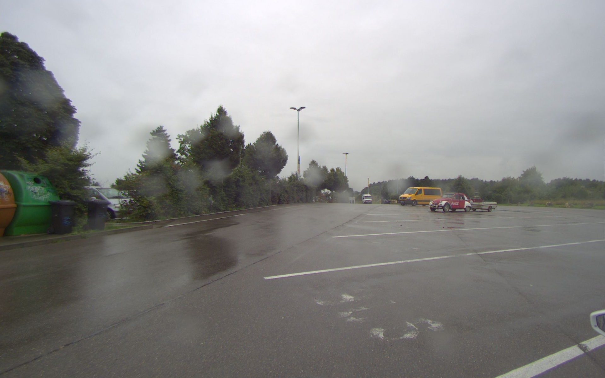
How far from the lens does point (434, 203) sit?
960 inches

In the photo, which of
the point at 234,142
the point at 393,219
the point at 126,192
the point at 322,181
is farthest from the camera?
the point at 322,181

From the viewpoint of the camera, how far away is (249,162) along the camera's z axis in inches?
1054

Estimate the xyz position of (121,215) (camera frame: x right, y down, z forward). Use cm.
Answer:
(-785, 98, 1326)

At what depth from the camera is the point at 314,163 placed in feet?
135

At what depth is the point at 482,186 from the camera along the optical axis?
76.4 metres

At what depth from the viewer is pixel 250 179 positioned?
23345 millimetres

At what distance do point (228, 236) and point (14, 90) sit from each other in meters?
10.0

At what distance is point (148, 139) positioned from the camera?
5859 centimetres

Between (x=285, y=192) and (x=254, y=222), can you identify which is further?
(x=285, y=192)

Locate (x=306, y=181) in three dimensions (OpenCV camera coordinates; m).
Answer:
(0.20, -1.09, 36.56)

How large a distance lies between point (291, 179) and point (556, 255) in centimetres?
2778

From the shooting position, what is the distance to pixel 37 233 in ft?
28.3

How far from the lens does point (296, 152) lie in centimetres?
3559

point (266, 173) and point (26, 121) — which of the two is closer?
point (26, 121)

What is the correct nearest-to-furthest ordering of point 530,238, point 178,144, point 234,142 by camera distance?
1. point 530,238
2. point 234,142
3. point 178,144

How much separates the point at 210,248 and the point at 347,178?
42409 millimetres

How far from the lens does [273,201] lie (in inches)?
1086

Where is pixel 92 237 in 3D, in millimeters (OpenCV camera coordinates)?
(-5840, 1232, 8528)

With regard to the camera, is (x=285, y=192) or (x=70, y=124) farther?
(x=285, y=192)

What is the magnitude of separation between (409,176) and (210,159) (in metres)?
47.3

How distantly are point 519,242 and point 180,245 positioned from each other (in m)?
14.4

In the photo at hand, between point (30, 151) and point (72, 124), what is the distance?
6.93ft
